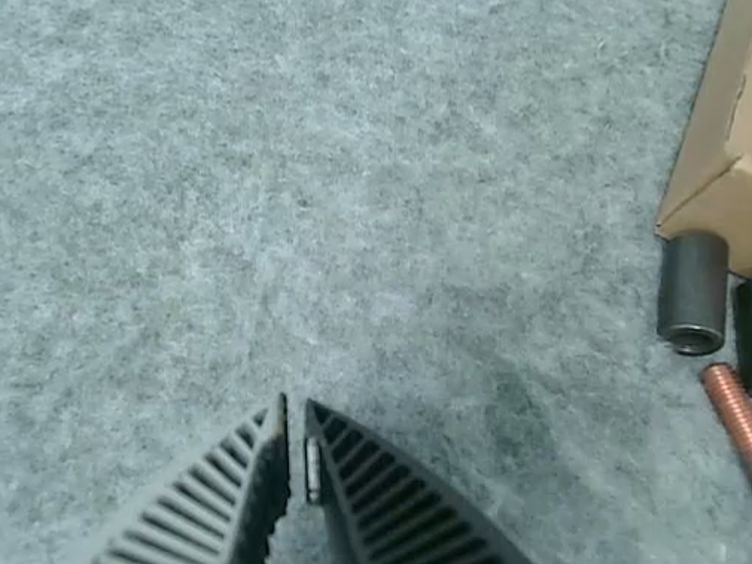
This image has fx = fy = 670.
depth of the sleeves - 19.3 centimeters
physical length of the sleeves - 3.8 centimeters
